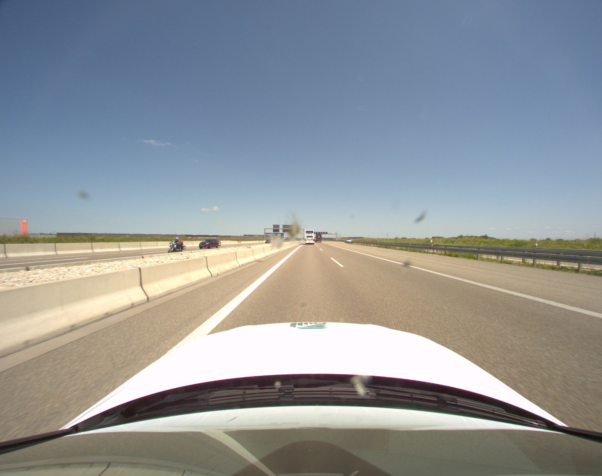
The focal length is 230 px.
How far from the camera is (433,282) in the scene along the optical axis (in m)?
7.62

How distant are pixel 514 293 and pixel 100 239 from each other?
40999 mm

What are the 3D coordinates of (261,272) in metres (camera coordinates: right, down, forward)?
(-2.00, 1.63, 10.41)

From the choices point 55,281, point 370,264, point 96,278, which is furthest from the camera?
point 370,264

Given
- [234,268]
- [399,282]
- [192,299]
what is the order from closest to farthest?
[192,299] → [399,282] → [234,268]

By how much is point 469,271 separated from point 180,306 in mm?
11262

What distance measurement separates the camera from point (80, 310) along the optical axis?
4098 millimetres

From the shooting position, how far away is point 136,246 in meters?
31.9

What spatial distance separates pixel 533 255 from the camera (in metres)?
11.8

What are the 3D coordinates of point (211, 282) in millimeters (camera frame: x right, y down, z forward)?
(-3320, 1608, 7948)

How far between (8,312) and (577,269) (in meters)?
19.3

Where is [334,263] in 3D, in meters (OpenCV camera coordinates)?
(1.82, 1.63, 14.08)

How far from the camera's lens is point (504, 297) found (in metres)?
5.58

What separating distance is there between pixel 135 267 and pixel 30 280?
7.20 feet

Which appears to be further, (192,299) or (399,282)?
(399,282)

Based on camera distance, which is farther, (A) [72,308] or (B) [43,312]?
(A) [72,308]

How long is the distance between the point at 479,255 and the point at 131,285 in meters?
20.8

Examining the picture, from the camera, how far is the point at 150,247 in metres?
34.5

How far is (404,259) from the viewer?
15.7 meters

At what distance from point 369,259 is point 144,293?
13.5m

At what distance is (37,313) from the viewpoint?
3.53 metres

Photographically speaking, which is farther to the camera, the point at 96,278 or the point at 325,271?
the point at 325,271

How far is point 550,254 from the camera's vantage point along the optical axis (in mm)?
10846
